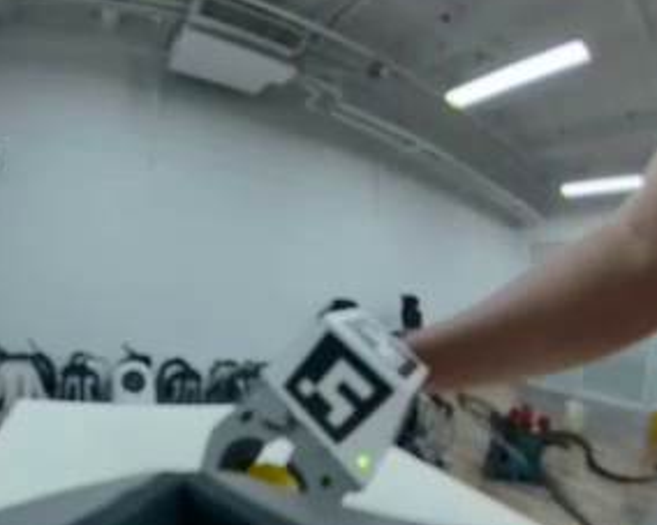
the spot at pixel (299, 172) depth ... 357 cm
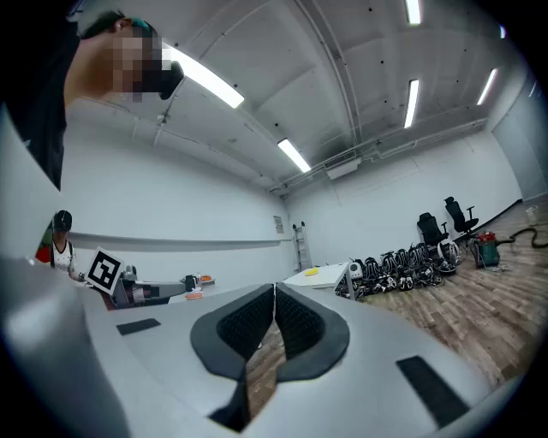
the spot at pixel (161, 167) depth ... 167 cm
